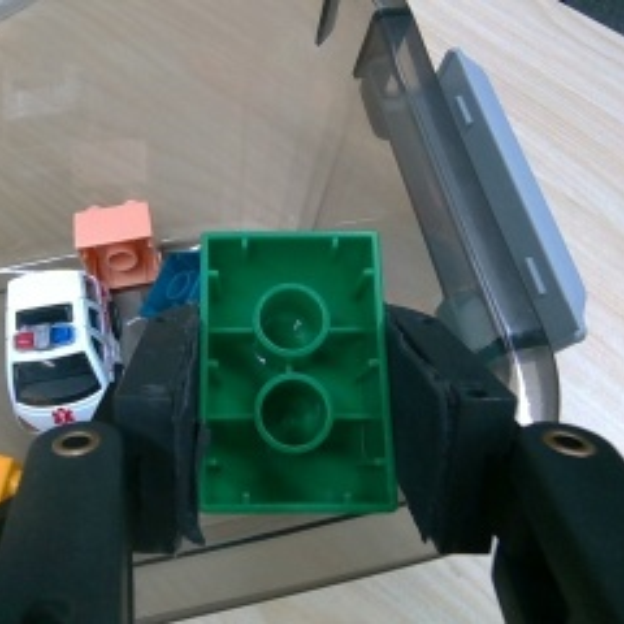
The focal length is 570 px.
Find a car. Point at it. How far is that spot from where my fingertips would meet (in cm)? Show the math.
Where the fingertips would meet: at (285, 344), depth ≈ 11.2 cm
Car: at (63, 360), depth ≈ 20.5 cm
Forward = object depth − fingertip depth = 20.5 − 11.2 = 9.3 cm
Right of the fingertips ≈ -7.3 cm
Down from the fingertips ≈ 1.1 cm
Total distance = √(forward² + right² + down²) = √(9.3² + (-7.3)² + 1.1²) = 11.9 cm
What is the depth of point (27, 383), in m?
0.208
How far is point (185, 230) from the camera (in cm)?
27.1
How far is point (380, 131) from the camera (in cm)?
15.9
